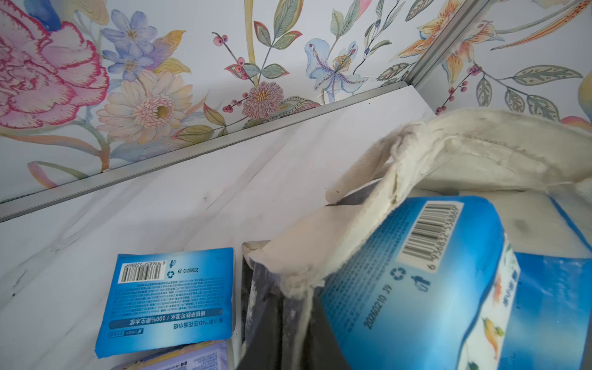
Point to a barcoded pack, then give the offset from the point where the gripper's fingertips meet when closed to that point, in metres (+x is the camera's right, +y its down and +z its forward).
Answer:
(417, 272), offset (0.061, -0.008, 0.007)

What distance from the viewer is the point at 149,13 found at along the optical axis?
0.734 feet

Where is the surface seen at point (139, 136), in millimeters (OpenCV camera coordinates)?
(-249, -66, 337)

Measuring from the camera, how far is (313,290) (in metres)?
0.083

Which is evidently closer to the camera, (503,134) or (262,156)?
(503,134)

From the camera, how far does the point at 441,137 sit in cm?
13.8

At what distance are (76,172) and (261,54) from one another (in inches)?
13.53

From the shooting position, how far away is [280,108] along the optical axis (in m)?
0.455

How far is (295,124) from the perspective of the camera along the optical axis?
0.448m

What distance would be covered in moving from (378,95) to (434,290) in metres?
0.533

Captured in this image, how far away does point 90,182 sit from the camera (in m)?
0.336

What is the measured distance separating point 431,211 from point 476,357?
0.065 m

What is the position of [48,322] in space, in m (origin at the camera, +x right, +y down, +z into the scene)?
(-0.301, 0.163, 0.255)

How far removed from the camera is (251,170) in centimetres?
38.6

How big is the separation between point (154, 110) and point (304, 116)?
28.9cm

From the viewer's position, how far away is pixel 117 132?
31.2 cm

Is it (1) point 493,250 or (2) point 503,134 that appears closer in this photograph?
(1) point 493,250
